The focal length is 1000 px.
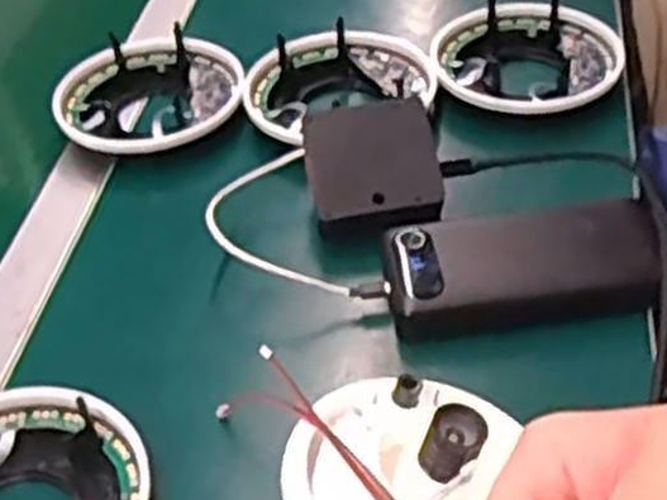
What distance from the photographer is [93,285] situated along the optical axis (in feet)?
1.970

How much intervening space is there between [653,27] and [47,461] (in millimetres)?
743

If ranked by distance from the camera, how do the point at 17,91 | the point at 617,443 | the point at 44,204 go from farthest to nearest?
1. the point at 17,91
2. the point at 44,204
3. the point at 617,443

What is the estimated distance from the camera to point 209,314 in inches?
22.95

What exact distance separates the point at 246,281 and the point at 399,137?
0.125 m

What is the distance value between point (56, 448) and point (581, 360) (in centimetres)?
27.9

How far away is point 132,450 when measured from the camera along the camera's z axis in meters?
0.486

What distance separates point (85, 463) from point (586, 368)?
0.266m

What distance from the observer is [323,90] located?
0.719 meters

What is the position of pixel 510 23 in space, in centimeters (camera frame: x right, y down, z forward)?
(13.2, -16.9, 75.0)

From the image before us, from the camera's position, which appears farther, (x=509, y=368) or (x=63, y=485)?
(x=509, y=368)

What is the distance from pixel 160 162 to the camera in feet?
2.245

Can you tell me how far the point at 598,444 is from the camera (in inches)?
13.44

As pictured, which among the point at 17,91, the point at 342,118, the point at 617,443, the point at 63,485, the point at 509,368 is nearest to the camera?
the point at 617,443

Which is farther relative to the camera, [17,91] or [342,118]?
[17,91]

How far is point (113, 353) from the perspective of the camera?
557mm

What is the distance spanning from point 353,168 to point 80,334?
0.605 ft

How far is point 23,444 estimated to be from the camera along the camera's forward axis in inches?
19.75

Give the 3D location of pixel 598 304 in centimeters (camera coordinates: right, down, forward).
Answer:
(14.4, 3.0, 54.1)

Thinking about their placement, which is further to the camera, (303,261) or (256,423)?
(303,261)

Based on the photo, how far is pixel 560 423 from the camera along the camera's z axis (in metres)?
0.353

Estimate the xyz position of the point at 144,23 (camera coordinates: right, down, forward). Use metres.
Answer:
(-0.190, -0.228, 1.020)

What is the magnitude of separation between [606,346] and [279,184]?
24.6 cm
